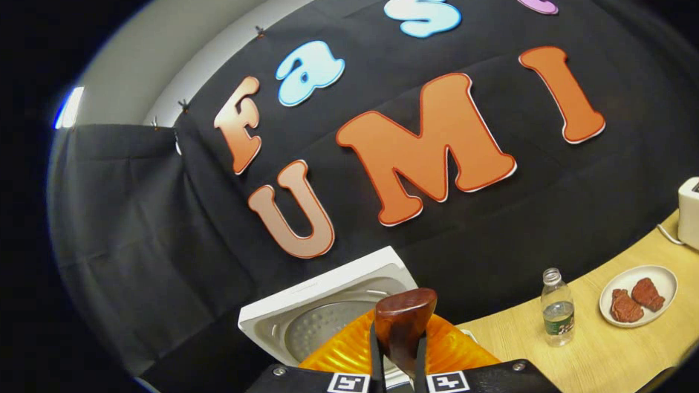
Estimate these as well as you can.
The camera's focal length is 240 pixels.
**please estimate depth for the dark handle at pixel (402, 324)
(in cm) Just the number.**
8.6

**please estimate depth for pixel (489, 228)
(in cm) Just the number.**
47.0

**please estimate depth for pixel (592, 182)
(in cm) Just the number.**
33.6

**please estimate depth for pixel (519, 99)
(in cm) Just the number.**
39.1

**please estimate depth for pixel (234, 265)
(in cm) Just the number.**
91.5

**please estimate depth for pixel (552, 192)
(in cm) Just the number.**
39.2

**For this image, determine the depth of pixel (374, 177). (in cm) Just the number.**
56.3

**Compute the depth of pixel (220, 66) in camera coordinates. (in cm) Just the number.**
76.7

